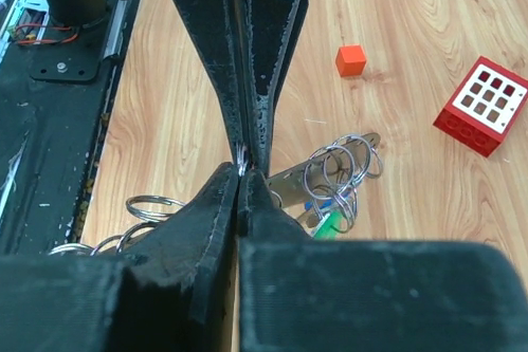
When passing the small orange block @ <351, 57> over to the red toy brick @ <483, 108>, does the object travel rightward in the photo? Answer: yes
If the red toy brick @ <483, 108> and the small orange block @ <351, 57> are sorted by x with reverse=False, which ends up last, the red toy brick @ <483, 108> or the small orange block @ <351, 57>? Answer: the red toy brick
